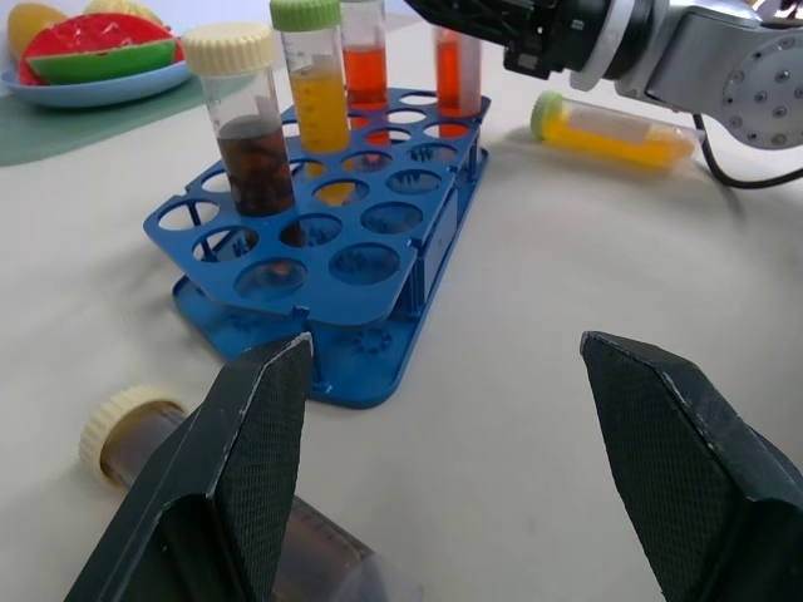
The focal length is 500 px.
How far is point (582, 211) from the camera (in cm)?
29.9
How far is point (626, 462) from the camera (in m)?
0.09
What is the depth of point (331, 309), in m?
0.18
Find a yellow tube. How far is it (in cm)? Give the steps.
Pixel: (614, 132)
Edges: (532, 115), (689, 155)
Apparent size = √((689 - 532)² + (155 - 115)²) = 162 px
True size ≈ 11.3 cm
Distance from the camera = focal length · true size / apparent size = 500 · 11.3 / 162 = 34.9 cm
